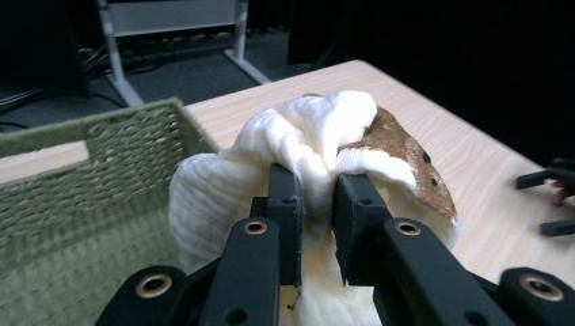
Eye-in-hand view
depth at the point at (406, 146) = 11cm.
farther from lens, the point at (478, 186) or the point at (114, 34) = The point at (114, 34).
depth of the point at (206, 207) = 12cm.
